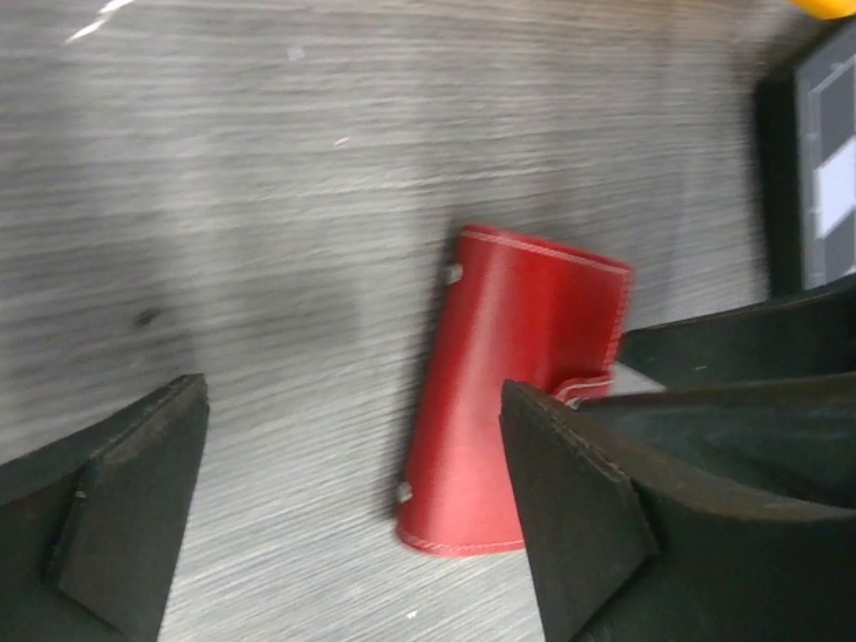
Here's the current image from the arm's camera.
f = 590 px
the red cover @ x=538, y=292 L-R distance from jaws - 5.8 cm right
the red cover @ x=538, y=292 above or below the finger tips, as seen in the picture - above
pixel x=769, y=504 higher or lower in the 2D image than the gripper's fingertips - lower
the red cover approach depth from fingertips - 4.1 cm
